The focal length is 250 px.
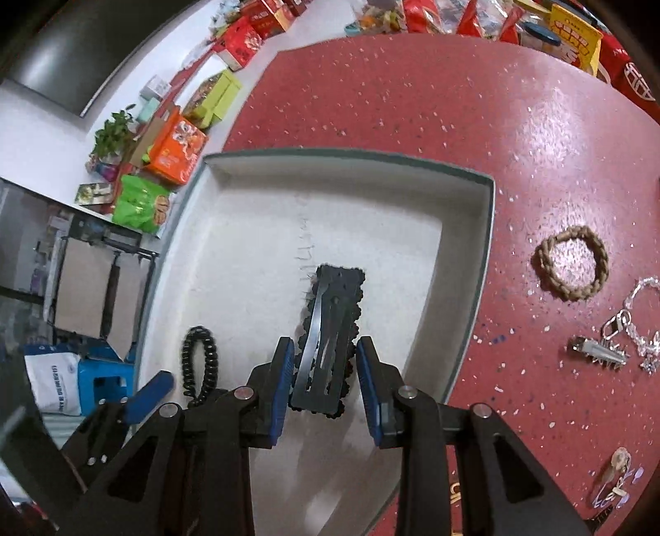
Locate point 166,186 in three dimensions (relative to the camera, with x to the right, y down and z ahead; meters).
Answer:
(-0.863, -0.520, 1.132)

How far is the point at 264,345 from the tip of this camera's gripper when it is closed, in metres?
0.045

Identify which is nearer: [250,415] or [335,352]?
[250,415]

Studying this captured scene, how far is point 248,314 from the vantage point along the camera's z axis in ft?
0.532

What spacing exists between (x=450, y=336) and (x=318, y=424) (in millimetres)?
89

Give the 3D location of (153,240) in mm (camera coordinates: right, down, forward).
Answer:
(-920, -222, 1142)

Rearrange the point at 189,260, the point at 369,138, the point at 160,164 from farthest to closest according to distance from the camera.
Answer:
the point at 160,164
the point at 189,260
the point at 369,138

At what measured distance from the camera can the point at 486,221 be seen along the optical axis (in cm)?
10.9

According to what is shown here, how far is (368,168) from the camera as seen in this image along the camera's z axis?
0.135 meters

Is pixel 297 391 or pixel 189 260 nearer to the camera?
pixel 297 391

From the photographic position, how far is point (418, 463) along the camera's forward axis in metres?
0.047

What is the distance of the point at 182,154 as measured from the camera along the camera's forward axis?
1.065m

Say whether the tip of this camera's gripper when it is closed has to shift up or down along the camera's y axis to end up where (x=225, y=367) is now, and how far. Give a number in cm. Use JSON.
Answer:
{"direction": "down", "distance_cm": 2.4}

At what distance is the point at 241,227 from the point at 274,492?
0.651 feet

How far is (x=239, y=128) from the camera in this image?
21.4cm

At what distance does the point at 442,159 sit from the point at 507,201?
0.164 ft

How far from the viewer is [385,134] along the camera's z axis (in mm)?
156

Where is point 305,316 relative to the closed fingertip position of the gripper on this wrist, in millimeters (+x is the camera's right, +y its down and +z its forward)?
(-12, -16, 18)

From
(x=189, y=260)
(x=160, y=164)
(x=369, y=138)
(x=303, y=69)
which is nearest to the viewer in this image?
(x=369, y=138)

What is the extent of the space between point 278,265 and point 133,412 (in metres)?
0.148

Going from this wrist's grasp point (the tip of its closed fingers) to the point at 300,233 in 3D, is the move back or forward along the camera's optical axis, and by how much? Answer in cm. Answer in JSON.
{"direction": "forward", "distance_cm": 2.9}

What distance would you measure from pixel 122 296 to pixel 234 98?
129.9 centimetres

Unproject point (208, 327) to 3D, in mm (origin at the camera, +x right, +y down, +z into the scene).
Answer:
(-85, 34, 174)

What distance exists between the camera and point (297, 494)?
0.414 feet

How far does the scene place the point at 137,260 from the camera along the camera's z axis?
75.9cm

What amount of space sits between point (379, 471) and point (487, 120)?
0.245 m

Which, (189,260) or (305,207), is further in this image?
(189,260)
